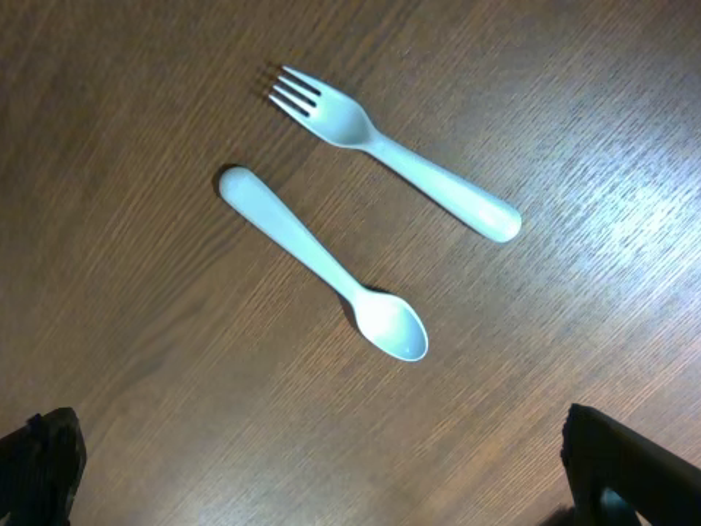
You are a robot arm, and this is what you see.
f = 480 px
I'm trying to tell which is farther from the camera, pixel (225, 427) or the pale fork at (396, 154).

pixel (225, 427)

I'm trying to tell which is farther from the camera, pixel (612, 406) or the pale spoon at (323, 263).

pixel (612, 406)

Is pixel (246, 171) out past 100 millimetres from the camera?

yes

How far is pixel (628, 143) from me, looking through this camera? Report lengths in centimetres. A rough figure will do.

~28 centimetres

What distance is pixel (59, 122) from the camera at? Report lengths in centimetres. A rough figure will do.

~24 centimetres

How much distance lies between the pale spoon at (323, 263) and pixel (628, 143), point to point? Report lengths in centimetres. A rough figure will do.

~18 centimetres

